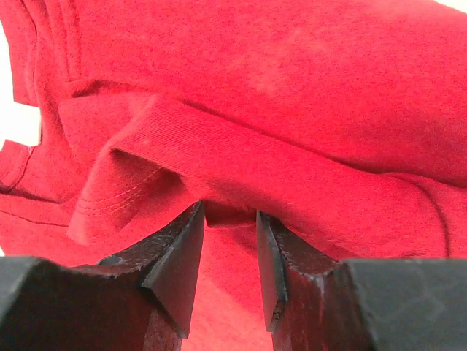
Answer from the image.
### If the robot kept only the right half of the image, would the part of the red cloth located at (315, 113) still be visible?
yes

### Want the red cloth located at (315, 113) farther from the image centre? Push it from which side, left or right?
left

